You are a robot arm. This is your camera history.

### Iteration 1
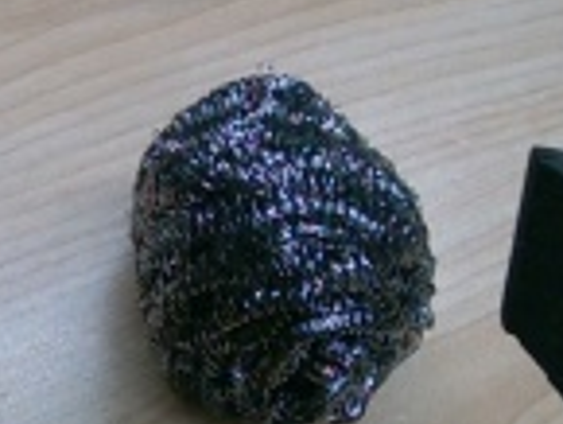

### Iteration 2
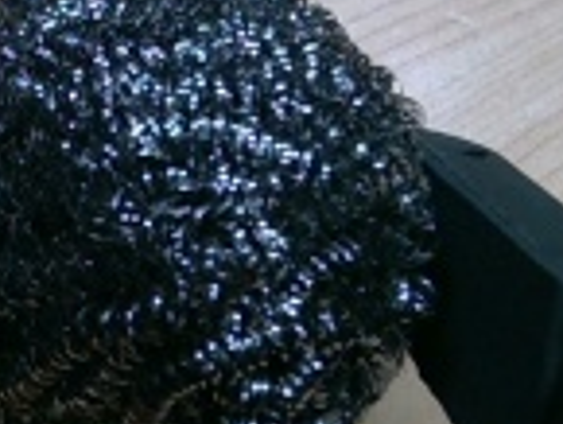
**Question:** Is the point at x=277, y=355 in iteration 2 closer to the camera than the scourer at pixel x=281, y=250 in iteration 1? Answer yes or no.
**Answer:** yes

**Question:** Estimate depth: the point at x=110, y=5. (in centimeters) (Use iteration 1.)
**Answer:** 23.5

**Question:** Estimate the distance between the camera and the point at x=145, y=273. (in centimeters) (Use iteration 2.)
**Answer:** 6.3

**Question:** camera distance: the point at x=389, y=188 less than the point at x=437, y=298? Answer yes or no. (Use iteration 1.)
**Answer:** yes

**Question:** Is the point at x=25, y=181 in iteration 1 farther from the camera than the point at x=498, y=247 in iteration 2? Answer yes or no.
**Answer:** yes

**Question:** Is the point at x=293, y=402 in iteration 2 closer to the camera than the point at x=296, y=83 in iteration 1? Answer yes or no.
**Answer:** yes

